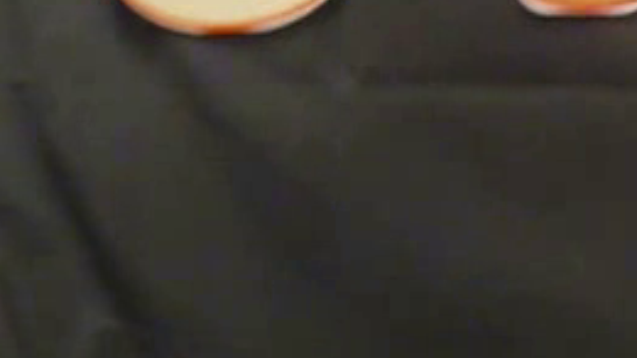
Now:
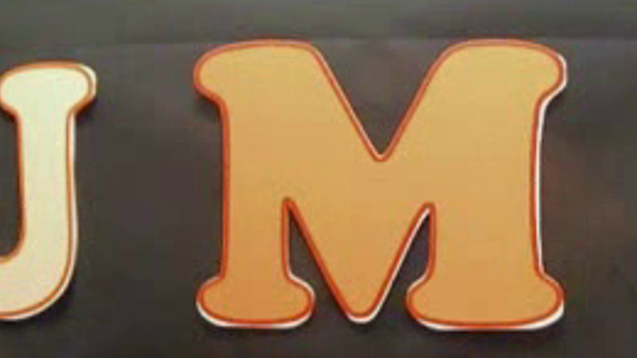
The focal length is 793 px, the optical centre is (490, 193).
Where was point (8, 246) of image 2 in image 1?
out of view
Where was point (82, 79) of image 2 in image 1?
out of view
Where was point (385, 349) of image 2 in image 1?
out of view
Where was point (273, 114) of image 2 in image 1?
out of view
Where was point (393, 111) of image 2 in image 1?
out of view
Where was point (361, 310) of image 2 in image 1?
out of view
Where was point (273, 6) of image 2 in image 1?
out of view
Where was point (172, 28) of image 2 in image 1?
out of view
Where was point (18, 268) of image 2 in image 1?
out of view
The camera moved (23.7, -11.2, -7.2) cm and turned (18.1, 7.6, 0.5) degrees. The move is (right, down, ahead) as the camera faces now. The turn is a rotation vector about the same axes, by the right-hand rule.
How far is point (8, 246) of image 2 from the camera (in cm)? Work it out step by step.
Match in image 1: out of view, so can't triangulate
Depth ~ 77.9 cm
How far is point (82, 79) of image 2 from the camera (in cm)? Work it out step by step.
Match in image 1: out of view, so can't triangulate
Depth ~ 78.0 cm
